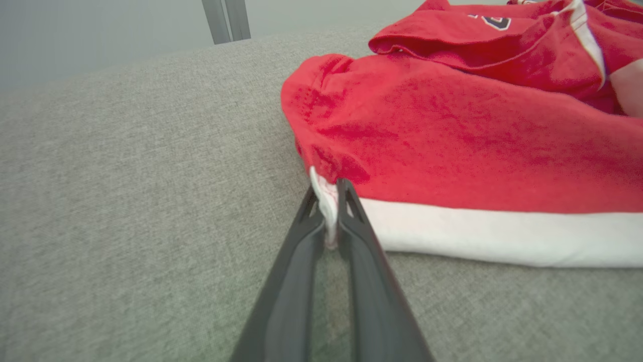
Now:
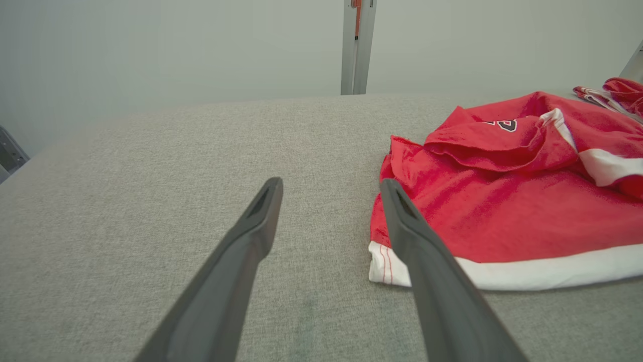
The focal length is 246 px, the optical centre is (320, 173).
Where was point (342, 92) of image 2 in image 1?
[219, 42]
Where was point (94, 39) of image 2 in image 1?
out of view
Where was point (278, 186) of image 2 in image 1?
moved
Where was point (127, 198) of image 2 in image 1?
out of view
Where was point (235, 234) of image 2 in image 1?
on the gripper
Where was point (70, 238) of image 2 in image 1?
out of view
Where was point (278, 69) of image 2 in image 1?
[100, 19]
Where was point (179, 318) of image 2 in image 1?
on the gripper
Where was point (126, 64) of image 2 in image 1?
out of view
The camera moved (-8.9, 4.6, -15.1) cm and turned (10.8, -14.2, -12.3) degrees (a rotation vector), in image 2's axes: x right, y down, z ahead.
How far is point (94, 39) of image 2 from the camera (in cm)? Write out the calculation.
In image 1: out of view, so can't triangulate
Estimated depth ≈ 55.0 cm
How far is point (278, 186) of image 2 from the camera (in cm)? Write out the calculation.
In image 1: it moved, so can't triangulate
Estimated depth ≈ 10.0 cm
